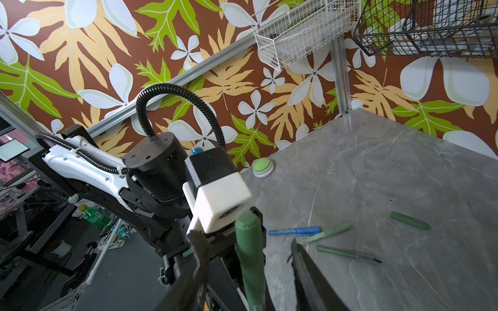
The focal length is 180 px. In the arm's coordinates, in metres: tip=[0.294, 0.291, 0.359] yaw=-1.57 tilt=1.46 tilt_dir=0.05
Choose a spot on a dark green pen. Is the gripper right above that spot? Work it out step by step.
Dark green pen: at (351, 254)
Spot straight below the gripper: (246, 254)
Offset right in the image ≈ 0.096 m
Offset up in the image ≈ 0.147 m
Image right, in the arm's axes = (cos(yaw), sin(yaw)) = (cos(-1.57), sin(-1.57)) = (0.001, -1.000)
Image up, in the arm's axes = (-sin(yaw), cos(yaw)) = (1.000, 0.001)
Move = offset right × image right + offset up × image up = 0.096 × (0.001, -1.000) + 0.147 × (1.000, 0.001) = (0.147, -0.096) m
New position = tip + move = (0.294, 0.291) + (0.147, -0.096) = (0.441, 0.195) m
Length of the move = √(0.147² + (-0.096)²) = 0.176 m
Lined up (within 0.02 m)? 0.176 ≥ 0.02, so no
